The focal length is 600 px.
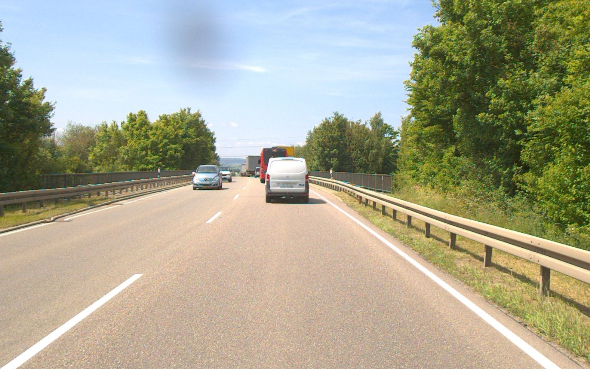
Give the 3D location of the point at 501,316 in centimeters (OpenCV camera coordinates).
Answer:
(215, 131, 629)

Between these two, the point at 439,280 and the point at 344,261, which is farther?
the point at 344,261

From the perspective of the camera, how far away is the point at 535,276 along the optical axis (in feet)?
29.0

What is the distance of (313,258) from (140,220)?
8.49 meters

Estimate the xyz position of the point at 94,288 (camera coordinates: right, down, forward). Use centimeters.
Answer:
(-251, 124, 766)

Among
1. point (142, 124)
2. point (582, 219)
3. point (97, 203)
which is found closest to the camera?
point (582, 219)

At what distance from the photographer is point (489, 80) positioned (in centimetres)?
1606

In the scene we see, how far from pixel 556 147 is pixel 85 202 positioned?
16957mm

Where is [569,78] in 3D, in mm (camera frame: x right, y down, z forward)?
(5764, -2113, 12522)

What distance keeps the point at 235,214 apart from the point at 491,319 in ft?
45.1

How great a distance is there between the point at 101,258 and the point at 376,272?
4587mm

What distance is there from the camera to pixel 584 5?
34.4ft

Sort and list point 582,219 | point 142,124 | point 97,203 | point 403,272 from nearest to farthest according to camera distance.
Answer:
1. point 403,272
2. point 582,219
3. point 97,203
4. point 142,124

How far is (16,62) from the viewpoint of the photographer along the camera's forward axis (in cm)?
2233

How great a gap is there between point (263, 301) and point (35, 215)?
1303 cm

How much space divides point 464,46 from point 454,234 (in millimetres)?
7130

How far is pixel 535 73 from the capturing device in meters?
14.1

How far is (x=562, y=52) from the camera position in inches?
600

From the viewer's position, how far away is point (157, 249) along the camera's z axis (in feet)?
36.7

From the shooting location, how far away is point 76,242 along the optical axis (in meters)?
12.3

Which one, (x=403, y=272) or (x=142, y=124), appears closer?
(x=403, y=272)

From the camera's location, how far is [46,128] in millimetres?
26401

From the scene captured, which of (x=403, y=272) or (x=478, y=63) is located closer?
(x=403, y=272)
